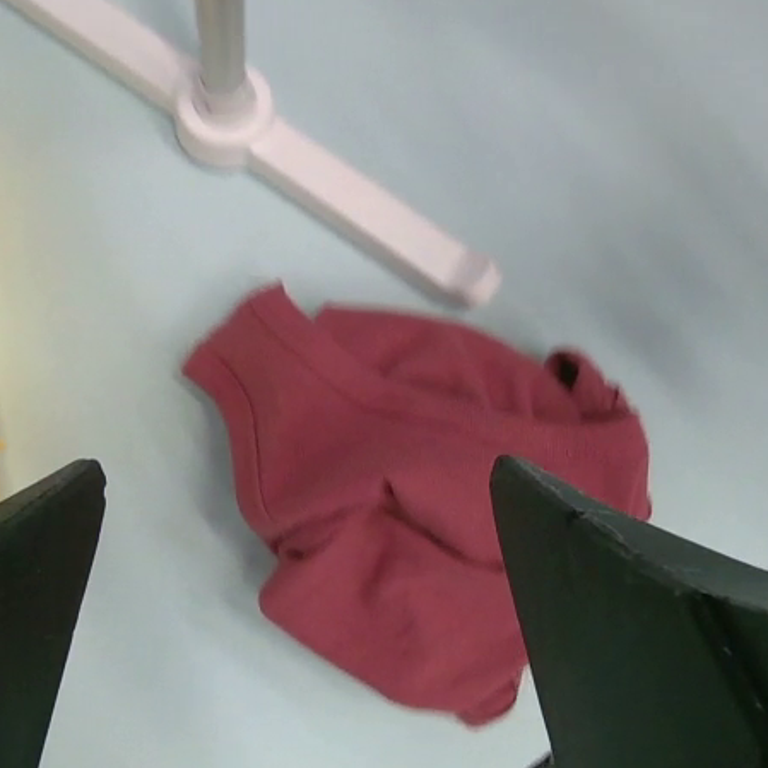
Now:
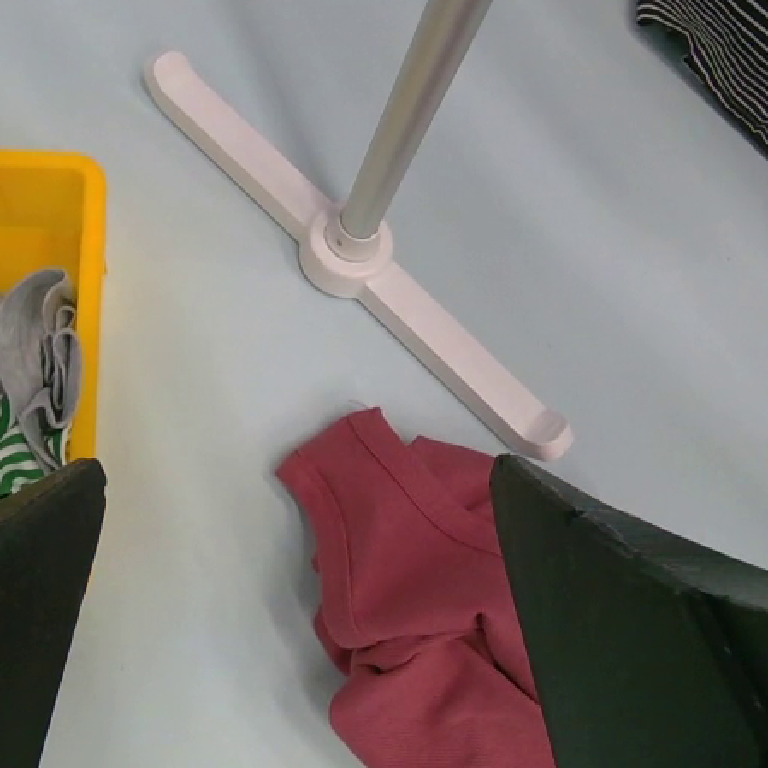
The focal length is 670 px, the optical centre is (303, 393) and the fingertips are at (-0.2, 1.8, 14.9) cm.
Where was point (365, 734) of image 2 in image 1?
[301, 619]
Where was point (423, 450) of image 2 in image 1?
[329, 321]
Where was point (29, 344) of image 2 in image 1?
out of view
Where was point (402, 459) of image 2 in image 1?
[308, 334]
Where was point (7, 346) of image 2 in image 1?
out of view
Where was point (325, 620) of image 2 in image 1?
[242, 511]
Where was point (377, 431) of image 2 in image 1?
[279, 310]
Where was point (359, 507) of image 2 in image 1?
[265, 392]
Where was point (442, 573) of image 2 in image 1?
[352, 445]
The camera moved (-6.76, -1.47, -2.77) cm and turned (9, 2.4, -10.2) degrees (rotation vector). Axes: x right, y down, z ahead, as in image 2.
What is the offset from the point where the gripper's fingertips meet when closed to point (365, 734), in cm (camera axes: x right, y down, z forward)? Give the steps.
Match in image 1: (301, 619)
Lens distortion: small
Corrected for the turn = (301, 619) rotated by (-9, -2.4, 10.2) degrees = (219, 737)
Disparity in x = 219 - 365 = -146 px
Pixels from centre = 219 - 303 = -84 px
Depth = (focal length × move right - pixels from centre × move ahead) / disparity = (670 × (-6.76) - (-84) × (-2.77)) / (-146) = (-4529.2 - 232.68) / (-146) = -4761.88 / (-146) = 32.6 cm
Right of the camera = (x - centre x) × depth / focal length = (365 - 303) × 32.6 / 670 = 3.0 cm
Down from the camera = (y - centre y) × depth / focal length = (734 - 393) × 32.6 / 670 = 16.6 cm
Offset = (right, down, depth) - fingertips = (3.0, 16.6, 32.6) - (-0.2, 1.8, 14.9) = (3.2, 14.8, 17.7) cm
Between the fingers? no
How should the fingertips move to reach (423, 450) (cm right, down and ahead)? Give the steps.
Match in image 1: (329, 321)
Lens distortion: small
Corrected for the turn = (329, 321) rotated by (-9, -2.4, 10.2) degrees = (304, 429)
Disparity in x = 304 - 423 = -119 px
Pixels from centre = 304 - 303 = 1 px
Depth = (focal length × move right - pixels from centre × move ahead) / disparity = (670 × (-6.76) - 1 × (-2.77)) / (-119) = (-4529.2 - (-2.77)) / (-119) = -4526.43 / (-119) = 38.0 cm
Right of the camera = (x - centre x) × depth / focal length = (423 - 303) × 38.0 / 670 = 6.8 cm
Down from the camera = (y - centre y) × depth / focal length = (450 - 393) × 38.0 / 670 = 3.2 cm
Offset = (right, down, depth) - fingertips = (6.8, 3.2, 38.0) - (-0.2, 1.8, 14.9) = (7.0, 1.4, 23.1) cm
Between the fingers? no
